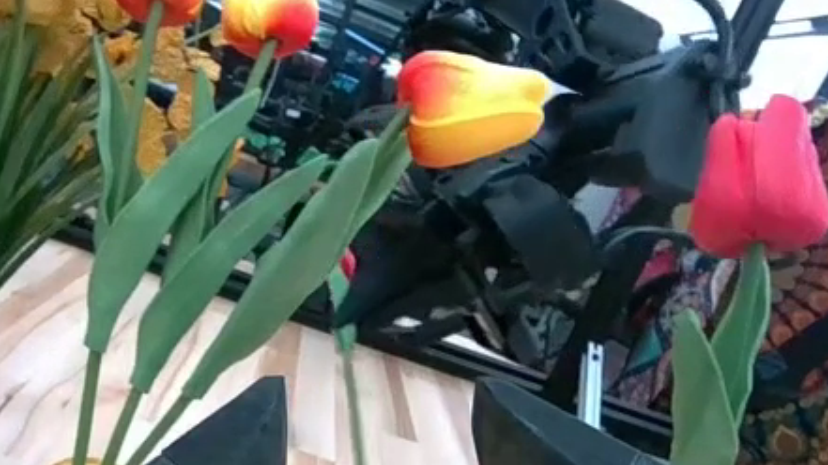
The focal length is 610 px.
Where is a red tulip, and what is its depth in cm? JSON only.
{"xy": [759, 203], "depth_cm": 16.1}
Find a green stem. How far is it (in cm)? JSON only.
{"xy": [96, 355], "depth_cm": 21.4}
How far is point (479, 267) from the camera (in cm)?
35.3
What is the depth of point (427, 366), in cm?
81.7
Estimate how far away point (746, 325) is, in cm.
17.9
